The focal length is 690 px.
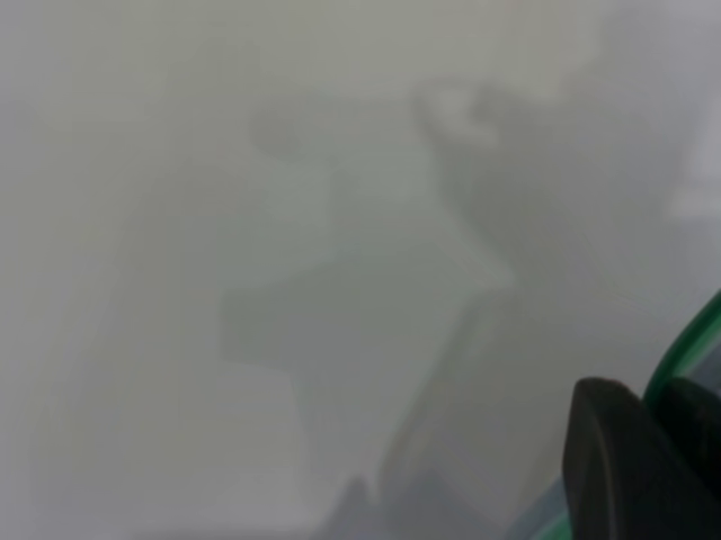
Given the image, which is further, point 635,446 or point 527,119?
point 527,119

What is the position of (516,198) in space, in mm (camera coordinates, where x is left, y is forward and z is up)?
(-68, 319, 37)

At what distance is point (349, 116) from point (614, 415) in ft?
0.766

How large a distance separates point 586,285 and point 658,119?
0.101 meters

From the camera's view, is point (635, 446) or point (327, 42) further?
point (327, 42)

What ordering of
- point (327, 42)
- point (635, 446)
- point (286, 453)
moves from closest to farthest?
1. point (635, 446)
2. point (286, 453)
3. point (327, 42)

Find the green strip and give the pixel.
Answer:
[684, 350]

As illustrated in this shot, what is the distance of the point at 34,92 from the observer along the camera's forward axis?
0.950 feet

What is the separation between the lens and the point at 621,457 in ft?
0.326

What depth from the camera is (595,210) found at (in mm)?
323

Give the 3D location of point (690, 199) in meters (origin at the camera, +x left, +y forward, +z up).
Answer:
(-0.153, 0.331, 0.038)

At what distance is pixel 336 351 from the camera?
0.280 meters

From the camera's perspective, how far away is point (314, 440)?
264 mm

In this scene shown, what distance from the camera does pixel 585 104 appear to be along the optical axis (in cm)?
34.3

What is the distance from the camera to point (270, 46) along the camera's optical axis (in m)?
0.324

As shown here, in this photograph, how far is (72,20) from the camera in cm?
30.8

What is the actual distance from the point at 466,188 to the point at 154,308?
147 mm

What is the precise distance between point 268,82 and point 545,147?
134mm
